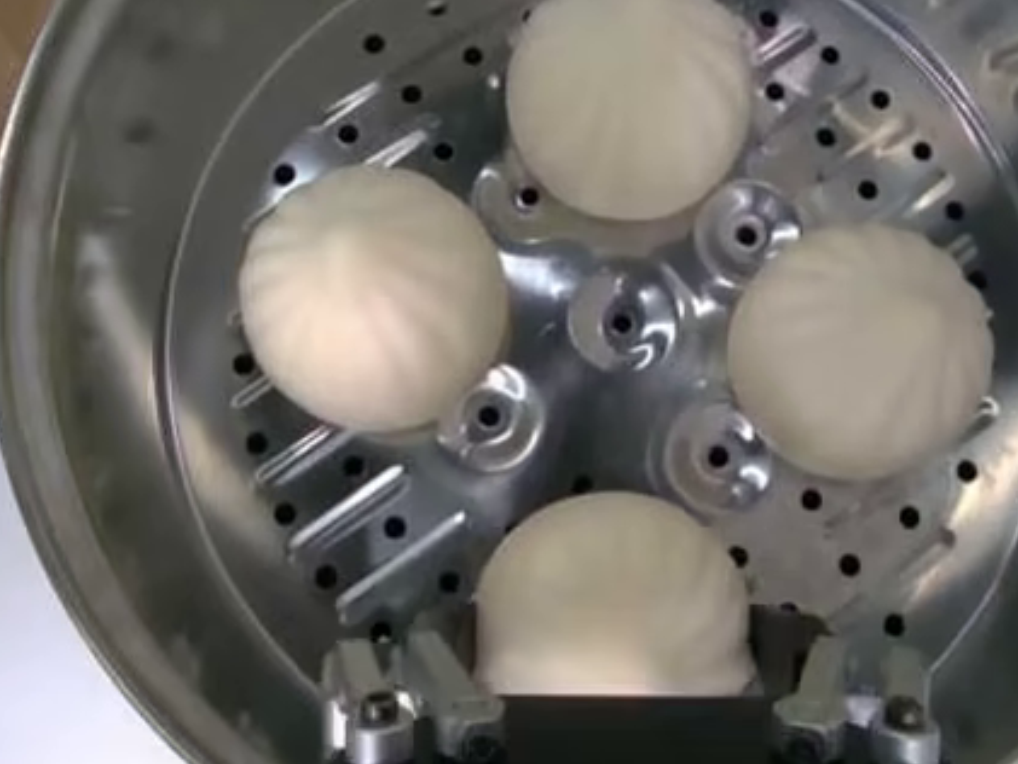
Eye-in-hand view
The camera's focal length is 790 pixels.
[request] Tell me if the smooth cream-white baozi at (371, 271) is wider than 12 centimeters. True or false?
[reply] False
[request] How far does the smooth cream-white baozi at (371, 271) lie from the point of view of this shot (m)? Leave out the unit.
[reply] 0.210
